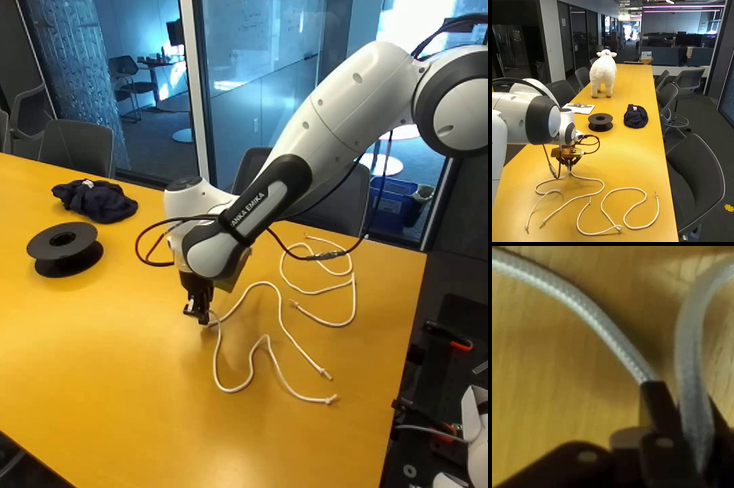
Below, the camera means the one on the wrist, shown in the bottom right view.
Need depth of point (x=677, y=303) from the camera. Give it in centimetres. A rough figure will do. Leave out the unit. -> 18
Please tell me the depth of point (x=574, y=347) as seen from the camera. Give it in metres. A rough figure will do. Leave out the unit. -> 0.18
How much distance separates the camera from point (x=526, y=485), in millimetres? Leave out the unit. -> 109
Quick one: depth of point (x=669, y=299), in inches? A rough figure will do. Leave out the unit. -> 7
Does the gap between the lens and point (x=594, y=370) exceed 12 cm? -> yes
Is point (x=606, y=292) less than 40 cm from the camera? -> yes
